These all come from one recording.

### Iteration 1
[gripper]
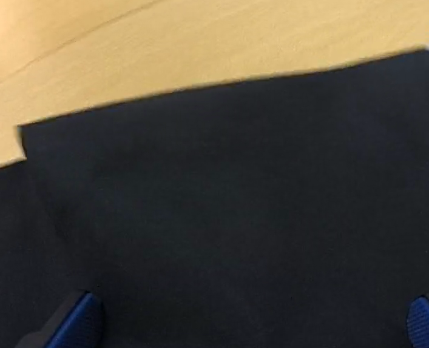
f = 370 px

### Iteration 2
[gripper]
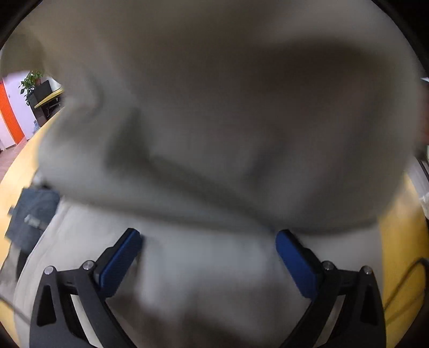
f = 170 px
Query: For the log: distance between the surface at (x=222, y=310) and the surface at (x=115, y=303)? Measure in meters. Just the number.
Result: 0.064
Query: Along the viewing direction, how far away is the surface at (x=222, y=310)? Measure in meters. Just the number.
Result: 0.067
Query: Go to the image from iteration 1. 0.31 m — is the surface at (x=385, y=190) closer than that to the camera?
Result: yep
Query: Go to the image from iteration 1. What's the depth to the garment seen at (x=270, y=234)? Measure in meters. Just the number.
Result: 0.128
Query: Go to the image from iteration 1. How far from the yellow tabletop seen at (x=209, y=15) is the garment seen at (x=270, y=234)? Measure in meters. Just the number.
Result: 0.234
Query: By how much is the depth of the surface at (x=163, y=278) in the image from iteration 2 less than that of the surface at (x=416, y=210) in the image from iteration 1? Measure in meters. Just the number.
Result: 0.053
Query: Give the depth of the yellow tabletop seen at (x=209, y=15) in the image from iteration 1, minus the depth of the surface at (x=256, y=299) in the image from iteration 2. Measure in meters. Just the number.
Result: 0.230
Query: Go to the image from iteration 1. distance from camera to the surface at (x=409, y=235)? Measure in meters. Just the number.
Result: 0.124
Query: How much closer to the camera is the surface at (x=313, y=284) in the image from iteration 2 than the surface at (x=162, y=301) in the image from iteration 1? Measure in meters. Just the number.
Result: 0.060
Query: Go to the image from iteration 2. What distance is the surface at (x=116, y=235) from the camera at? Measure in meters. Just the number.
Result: 0.094
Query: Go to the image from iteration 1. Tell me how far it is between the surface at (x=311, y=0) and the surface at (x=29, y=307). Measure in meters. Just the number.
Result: 0.324
